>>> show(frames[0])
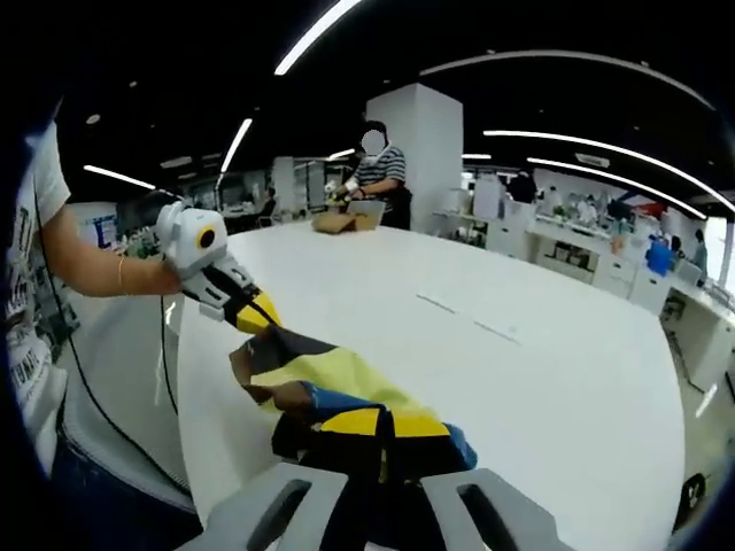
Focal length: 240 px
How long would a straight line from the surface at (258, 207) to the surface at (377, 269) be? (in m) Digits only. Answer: 4.84
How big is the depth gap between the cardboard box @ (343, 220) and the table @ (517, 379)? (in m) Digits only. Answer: 1.01
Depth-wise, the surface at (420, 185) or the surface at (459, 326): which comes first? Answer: surface at (459, 326)
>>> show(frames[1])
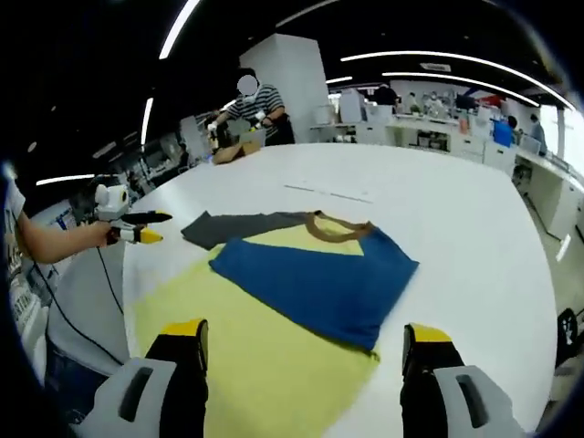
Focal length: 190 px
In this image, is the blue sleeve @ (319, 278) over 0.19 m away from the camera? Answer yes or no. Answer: Yes
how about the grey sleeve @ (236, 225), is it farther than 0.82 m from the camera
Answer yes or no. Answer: No
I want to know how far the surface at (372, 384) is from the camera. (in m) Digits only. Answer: 0.13
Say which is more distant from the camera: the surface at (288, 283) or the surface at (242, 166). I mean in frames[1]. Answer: surface at (242, 166)
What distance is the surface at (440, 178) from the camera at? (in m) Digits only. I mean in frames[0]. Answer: 2.83
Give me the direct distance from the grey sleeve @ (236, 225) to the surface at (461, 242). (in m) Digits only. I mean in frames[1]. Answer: 0.45
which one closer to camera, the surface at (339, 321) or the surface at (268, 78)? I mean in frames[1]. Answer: surface at (339, 321)
